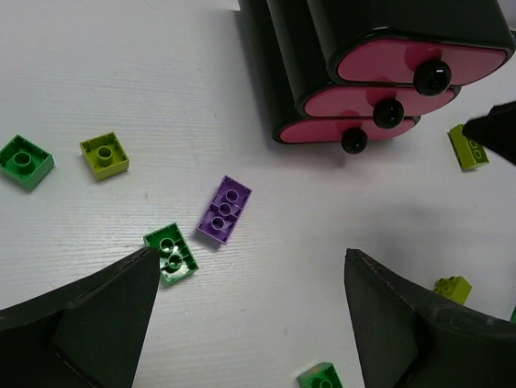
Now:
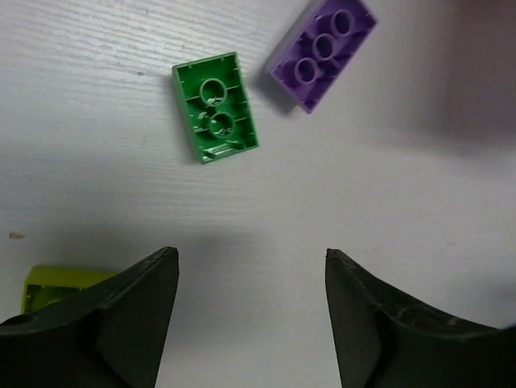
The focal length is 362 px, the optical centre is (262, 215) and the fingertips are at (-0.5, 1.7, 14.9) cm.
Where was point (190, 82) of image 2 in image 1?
[154, 243]
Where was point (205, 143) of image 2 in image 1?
[167, 274]
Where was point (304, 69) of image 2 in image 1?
[216, 222]
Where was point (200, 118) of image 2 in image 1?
[163, 261]
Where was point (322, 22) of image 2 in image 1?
[221, 198]
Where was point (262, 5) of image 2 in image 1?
[189, 198]
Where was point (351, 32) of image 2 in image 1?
[239, 199]
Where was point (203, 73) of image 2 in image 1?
[159, 236]
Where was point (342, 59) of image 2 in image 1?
[237, 213]
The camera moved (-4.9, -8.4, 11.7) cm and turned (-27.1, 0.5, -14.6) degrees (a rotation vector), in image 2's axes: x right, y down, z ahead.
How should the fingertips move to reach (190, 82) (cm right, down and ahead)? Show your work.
In image 1: (154, 243)
Lens distortion: small
With the camera's turn undone = (154, 243) rotated by (27.1, -0.5, 14.6) degrees = (159, 32)
Disparity in y = 32 - 82 = -50 px
Pixels from centre = 32 - 215 = -183 px
Depth = (focal length * move down - pixels from centre * move ahead) / disparity = (362 * (-8.4) - (-183) * 11.7) / (-50) = (-3040.8 - (-2141.1)) / (-50) = -899.7 / (-50) = 18.0 cm
Right of the camera = (x - centre x) * depth / focal length = (190 - 262) * 18.0 / 362 = -3.6 cm
Down from the camera = (y - centre y) * depth / focal length = (82 - 215) * 18.0 / 362 = -6.6 cm
Offset = (right, down, depth) - fingertips = (-3.6, -6.6, 18.0) - (-0.5, 1.7, 14.9) = (-3.1, -8.3, 3.1) cm
Would the fingertips close on that exact spot? no
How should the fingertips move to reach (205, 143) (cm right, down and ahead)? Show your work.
In image 1: (167, 274)
Lens distortion: small
With the camera's turn undone = (167, 274) rotated by (27.1, -0.5, 14.6) degrees = (169, 72)
Disparity in y = 72 - 143 = -71 px
Pixels from centre = 72 - 215 = -143 px
Depth = (focal length * move down - pixels from centre * move ahead) / disparity = (362 * (-8.4) - (-143) * 11.7) / (-71) = (-3040.8 - (-1673.1)) / (-71) = -1367.7 / (-71) = 19.3 cm
Right of the camera = (x - centre x) * depth / focal length = (205 - 262) * 19.3 / 362 = -3.0 cm
Down from the camera = (y - centre y) * depth / focal length = (143 - 215) * 19.3 / 362 = -3.8 cm
Offset = (right, down, depth) - fingertips = (-3.0, -3.8, 19.3) - (-0.5, 1.7, 14.9) = (-2.5, -5.5, 4.4) cm
Would the fingertips close on that exact spot? no
